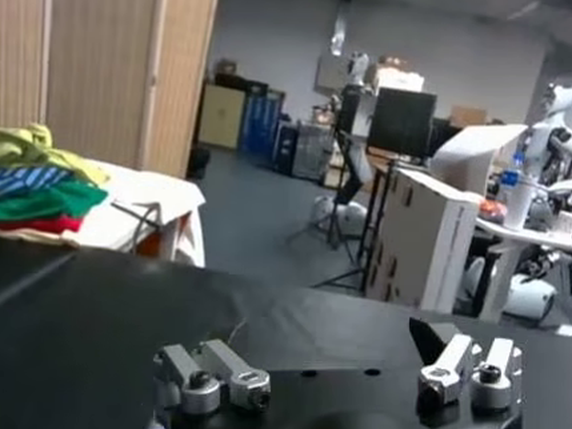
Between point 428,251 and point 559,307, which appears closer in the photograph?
point 428,251

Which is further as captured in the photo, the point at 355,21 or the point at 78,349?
the point at 355,21

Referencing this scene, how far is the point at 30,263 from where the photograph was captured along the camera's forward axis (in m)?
0.601

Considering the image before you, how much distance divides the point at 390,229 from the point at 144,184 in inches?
44.98

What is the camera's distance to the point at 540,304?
2.738 metres

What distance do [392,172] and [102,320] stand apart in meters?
1.667

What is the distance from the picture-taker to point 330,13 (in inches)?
250.38

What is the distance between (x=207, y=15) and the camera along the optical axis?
8.114ft

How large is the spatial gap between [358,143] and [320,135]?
2872mm

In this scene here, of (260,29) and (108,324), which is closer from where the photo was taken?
(108,324)

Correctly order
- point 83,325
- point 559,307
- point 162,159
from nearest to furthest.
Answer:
point 83,325, point 162,159, point 559,307

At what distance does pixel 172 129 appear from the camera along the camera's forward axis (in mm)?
2502

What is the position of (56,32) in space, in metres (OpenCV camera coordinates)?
(-1.045, -0.831, 2.084)

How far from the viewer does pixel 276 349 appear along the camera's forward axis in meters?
0.499

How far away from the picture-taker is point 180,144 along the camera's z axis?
103.87 inches

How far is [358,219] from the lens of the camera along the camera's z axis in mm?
3625

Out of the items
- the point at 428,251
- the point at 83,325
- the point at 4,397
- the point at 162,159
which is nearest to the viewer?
the point at 4,397

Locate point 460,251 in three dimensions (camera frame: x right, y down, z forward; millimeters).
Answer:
(563, 117, 1370)

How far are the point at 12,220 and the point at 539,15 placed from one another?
7087mm

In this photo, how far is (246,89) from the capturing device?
6719 mm

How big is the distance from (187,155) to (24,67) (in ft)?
3.040

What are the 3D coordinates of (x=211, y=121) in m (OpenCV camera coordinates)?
(-1.137, -1.425, 6.889)

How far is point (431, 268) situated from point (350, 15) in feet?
19.039
